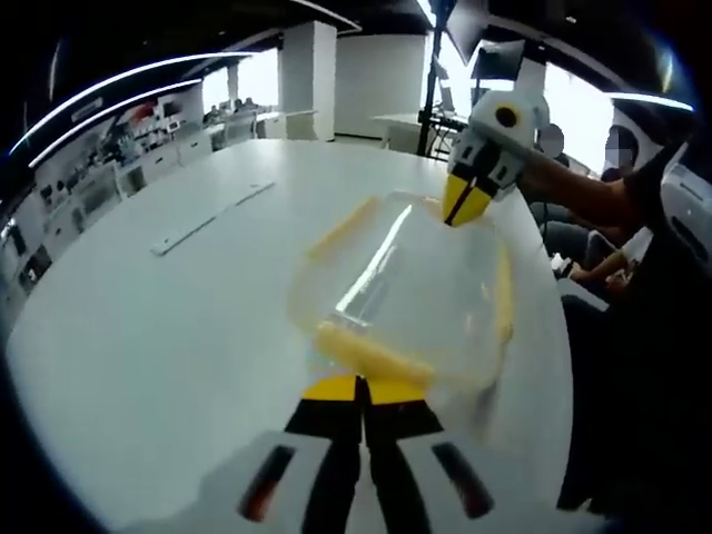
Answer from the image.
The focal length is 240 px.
[INFO] estimated depth of the surface at x=423, y=357: 188 millimetres
[INFO] the surface at x=290, y=151 z-depth: 711 millimetres
[INFO] the surface at x=342, y=80 z-depth: 3819 millimetres
[INFO] the surface at x=342, y=80 → the surface at x=423, y=357 length: 5448 millimetres
[INFO] depth to the surface at x=224, y=187: 468 millimetres
[INFO] Euclidean the surface at x=290, y=151–the surface at x=206, y=136: 1913 millimetres
